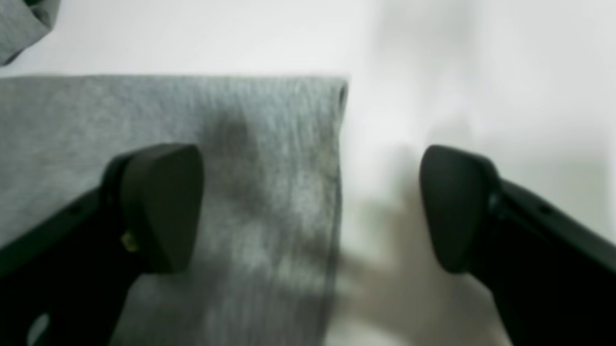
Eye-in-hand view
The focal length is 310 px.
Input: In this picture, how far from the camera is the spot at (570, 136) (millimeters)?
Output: Approx. 121 millimeters
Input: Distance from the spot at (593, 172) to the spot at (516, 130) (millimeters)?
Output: Approx. 31 millimeters
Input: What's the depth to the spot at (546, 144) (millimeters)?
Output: Approx. 123 millimeters
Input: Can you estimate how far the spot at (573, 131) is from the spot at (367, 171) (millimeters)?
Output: Approx. 83 millimeters
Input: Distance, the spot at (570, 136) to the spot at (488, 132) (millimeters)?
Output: Approx. 30 millimeters
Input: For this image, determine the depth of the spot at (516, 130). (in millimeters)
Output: Approx. 127 millimeters
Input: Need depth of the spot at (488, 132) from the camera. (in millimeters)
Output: Approx. 129 millimeters
